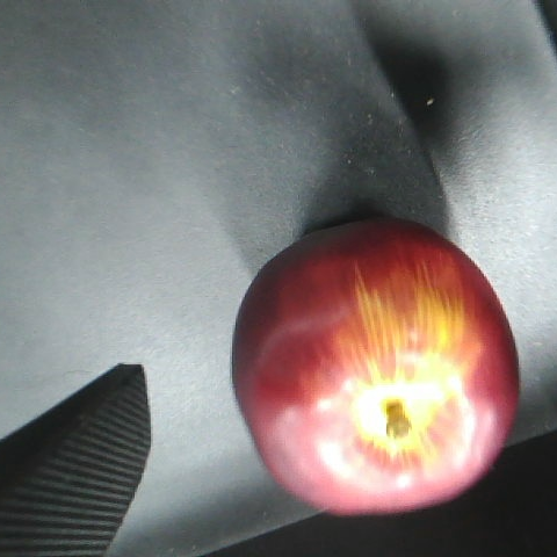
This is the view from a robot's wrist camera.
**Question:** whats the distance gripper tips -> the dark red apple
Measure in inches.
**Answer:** That's about 0.3 inches.

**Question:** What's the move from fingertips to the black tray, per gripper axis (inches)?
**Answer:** I'd say 2.4 inches left, 1.3 inches up and 2.9 inches forward.

